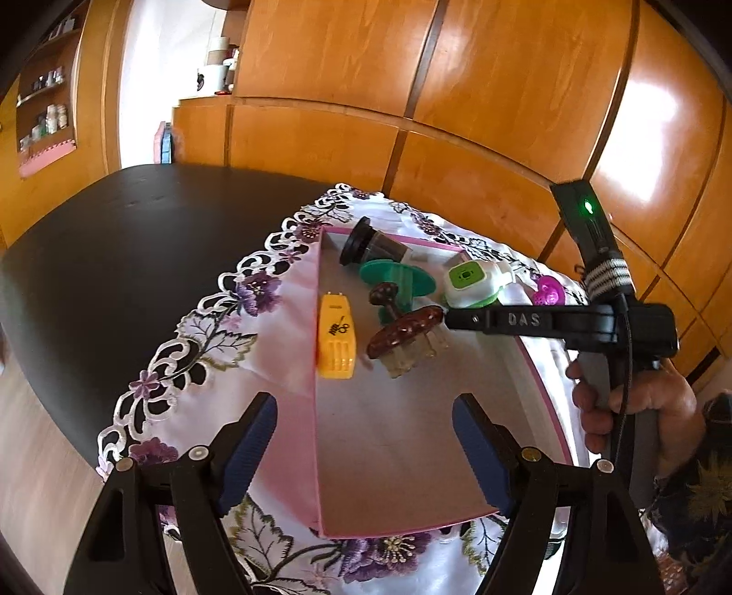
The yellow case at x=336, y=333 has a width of 2.6 cm.
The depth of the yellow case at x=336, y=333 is 19.7 cm.
